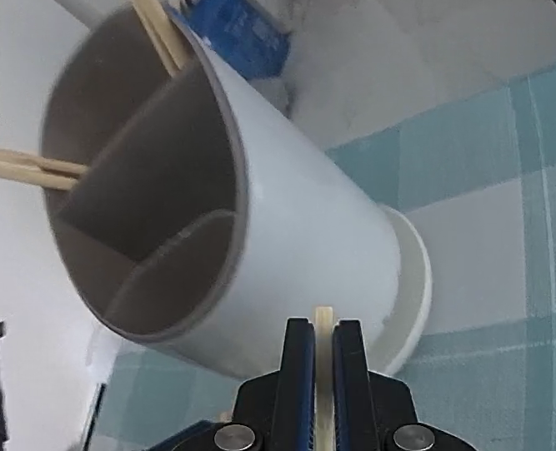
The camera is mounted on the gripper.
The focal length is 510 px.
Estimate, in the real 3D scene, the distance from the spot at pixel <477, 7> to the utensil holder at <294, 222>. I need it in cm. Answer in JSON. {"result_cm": 102.1}
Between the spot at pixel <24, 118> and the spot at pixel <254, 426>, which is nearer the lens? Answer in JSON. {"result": "spot at pixel <254, 426>"}
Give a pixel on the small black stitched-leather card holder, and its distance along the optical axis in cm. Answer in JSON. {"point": null, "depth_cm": null}
